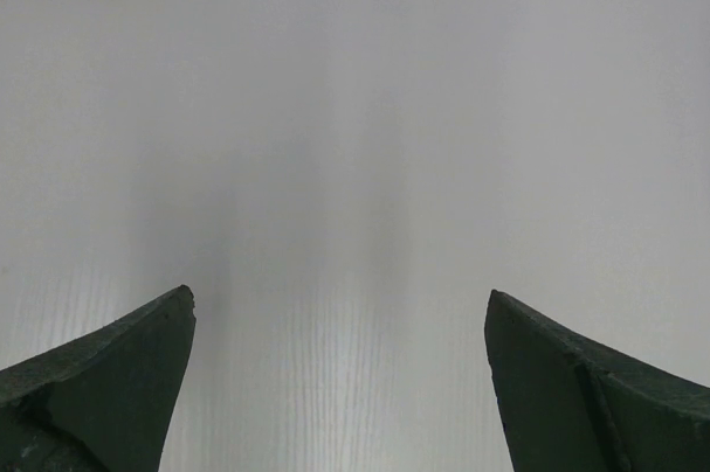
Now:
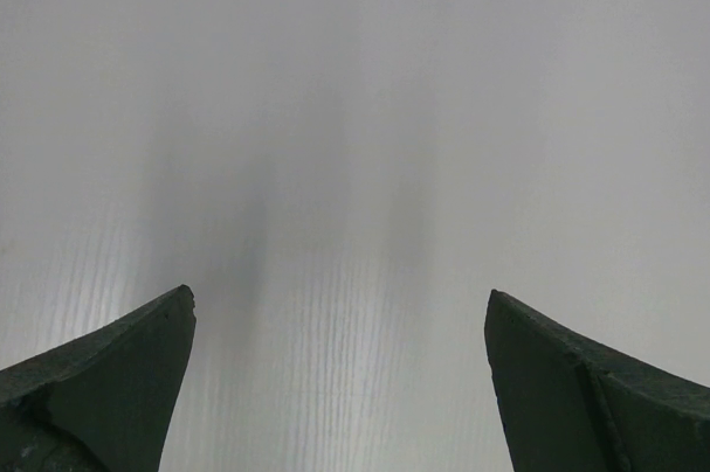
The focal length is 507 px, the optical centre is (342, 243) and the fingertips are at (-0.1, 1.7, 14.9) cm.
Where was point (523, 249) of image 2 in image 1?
[498, 251]
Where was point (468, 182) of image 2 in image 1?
[440, 191]
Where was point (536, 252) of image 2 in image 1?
[510, 253]
